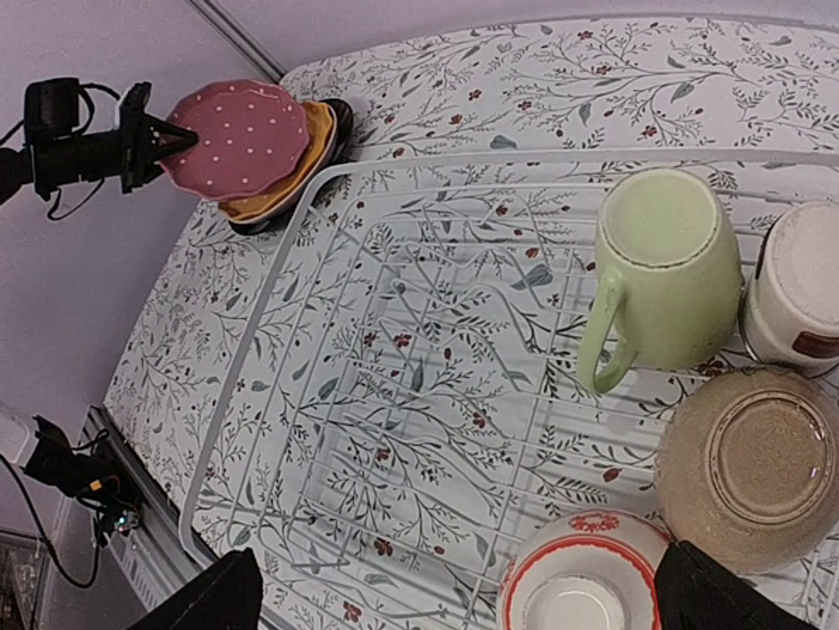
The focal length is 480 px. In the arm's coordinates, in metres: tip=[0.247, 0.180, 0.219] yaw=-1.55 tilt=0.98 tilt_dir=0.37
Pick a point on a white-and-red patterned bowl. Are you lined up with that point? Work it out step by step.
White-and-red patterned bowl: pixel (576, 605)
Spot straight below the gripper: (592, 556)
Offset right in the image ≈ -0.005 m
Offset up in the image ≈ -0.022 m
Image right, in the arm's axes = (cos(yaw), sin(yaw)) = (cos(-1.55), sin(-1.55)) = (0.021, -1.000)
Image up, in the arm's axes = (-sin(yaw), cos(yaw)) = (1.000, 0.021)
Move = offset right × image right + offset up × image up = -0.005 × (0.021, -1.000) + (-0.022) × (1.000, 0.021) = (-0.022, 0.005) m
New position = tip + move = (0.247, 0.180) + (-0.022, 0.005) = (0.225, 0.185) m
Distance to move = √((-0.022)² + 0.005²) = 0.023 m
Lined up (within 0.02 m)? 0.023 ≥ 0.02, so no
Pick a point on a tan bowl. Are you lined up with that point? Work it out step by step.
Tan bowl: pixel (753, 464)
Spot straight below the gripper: (592, 556)
Offset right in the image ≈ 0.081 m
Offset up in the image ≈ 0.029 m
Image right, in the arm's axes = (cos(yaw), sin(yaw)) = (cos(-1.55), sin(-1.55)) = (0.021, -1.000)
Image up, in the arm's axes = (-sin(yaw), cos(yaw)) = (1.000, 0.021)
Move = offset right × image right + offset up × image up = 0.081 × (0.021, -1.000) + 0.029 × (1.000, 0.021) = (0.031, -0.080) m
New position = tip + move = (0.247, 0.180) + (0.031, -0.080) = (0.278, 0.100) m
Distance to move = √(0.031² + (-0.080)²) = 0.086 m
Lined up (within 0.02 m)? 0.086 ≥ 0.02, so no
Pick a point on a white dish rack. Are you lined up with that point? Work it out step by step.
White dish rack: pixel (426, 428)
Spot straight below the gripper: (592, 556)
Offset right in the image ≈ -0.132 m
Offset up in the image ≈ 0.101 m
Image right, in the arm's axes = (cos(yaw), sin(yaw)) = (cos(-1.55), sin(-1.55)) = (0.021, -1.000)
Image up, in the arm's axes = (-sin(yaw), cos(yaw)) = (1.000, 0.021)
Move = offset right × image right + offset up × image up = -0.132 × (0.021, -1.000) + 0.101 × (1.000, 0.021) = (0.098, 0.134) m
New position = tip + move = (0.247, 0.180) + (0.098, 0.134) = (0.345, 0.314) m
Distance to move = √(0.098² + 0.134²) = 0.166 m
Lined up (within 0.02 m)? 0.166 ≥ 0.02, so no
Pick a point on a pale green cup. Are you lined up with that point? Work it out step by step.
Pale green cup: pixel (666, 239)
Spot straight below the gripper: (592, 556)
Offset right in the image ≈ 0.062 m
Offset up in the image ≈ 0.124 m
Image right, in the arm's axes = (cos(yaw), sin(yaw)) = (cos(-1.55), sin(-1.55)) = (0.021, -1.000)
Image up, in the arm's axes = (-sin(yaw), cos(yaw)) = (1.000, 0.021)
Move = offset right × image right + offset up × image up = 0.062 × (0.021, -1.000) + 0.124 × (1.000, 0.021) = (0.125, -0.059) m
New position = tip + move = (0.247, 0.180) + (0.125, -0.059) = (0.372, 0.121) m
Distance to move = √(0.125² + (-0.059)²) = 0.138 m
Lined up (within 0.02 m)? 0.138 ≥ 0.02, so no
